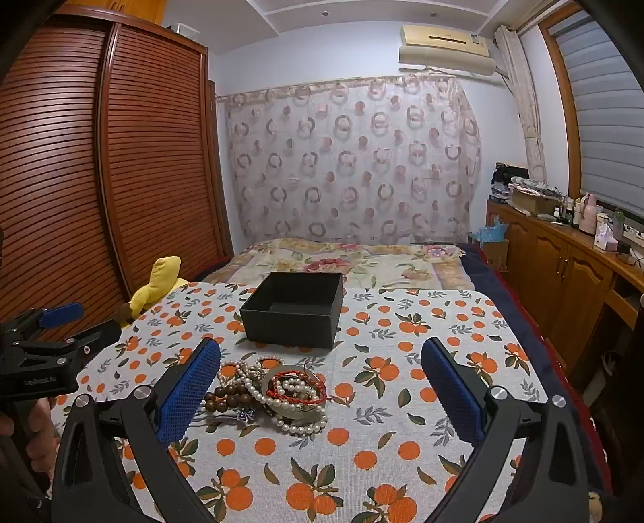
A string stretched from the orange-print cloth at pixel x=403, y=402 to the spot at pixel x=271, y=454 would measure 14.7 cm.
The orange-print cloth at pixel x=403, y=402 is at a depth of 23.2 cm.
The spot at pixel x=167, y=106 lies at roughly 83.1 cm from the camera.
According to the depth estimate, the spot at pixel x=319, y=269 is 129.6 cm from the camera.
